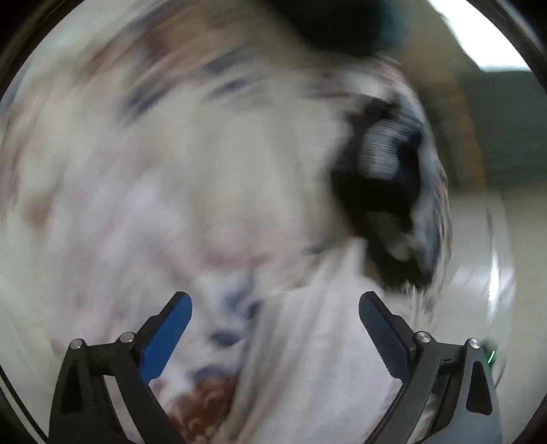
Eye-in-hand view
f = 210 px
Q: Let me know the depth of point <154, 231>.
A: 120 mm
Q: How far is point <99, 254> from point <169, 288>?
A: 51 mm
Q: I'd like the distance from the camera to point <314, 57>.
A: 248 mm
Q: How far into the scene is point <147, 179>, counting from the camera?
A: 119 mm
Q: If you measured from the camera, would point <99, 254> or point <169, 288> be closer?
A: point <99, 254>
